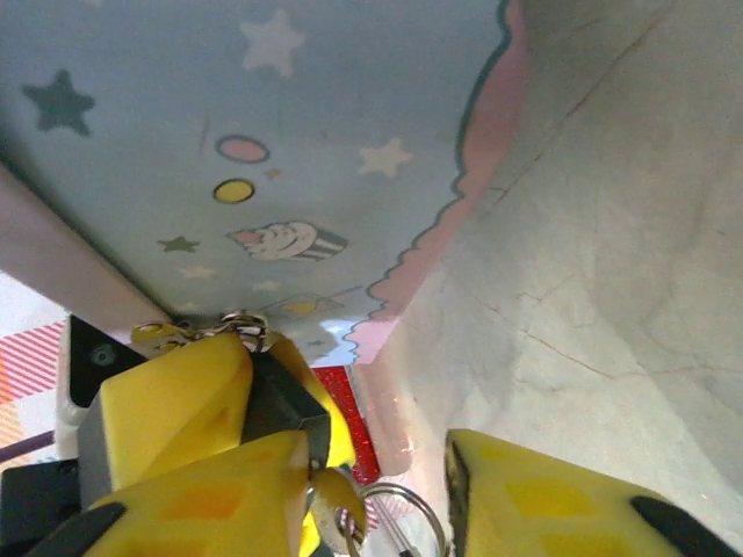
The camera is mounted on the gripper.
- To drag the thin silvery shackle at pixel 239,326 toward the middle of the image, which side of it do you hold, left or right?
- right
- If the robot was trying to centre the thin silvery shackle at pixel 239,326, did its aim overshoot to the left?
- no
